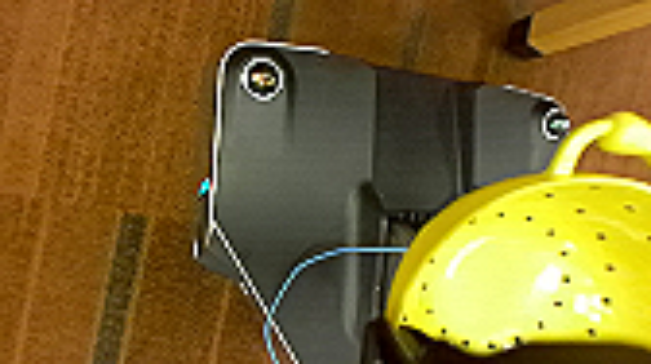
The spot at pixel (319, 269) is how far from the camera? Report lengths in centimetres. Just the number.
47.7
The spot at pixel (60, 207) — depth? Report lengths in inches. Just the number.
25.7
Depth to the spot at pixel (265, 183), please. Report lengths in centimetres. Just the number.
47.0
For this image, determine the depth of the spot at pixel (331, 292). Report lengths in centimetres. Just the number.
48.0
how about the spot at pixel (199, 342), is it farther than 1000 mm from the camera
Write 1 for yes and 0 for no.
0
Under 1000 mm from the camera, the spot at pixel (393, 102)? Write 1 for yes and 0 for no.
1
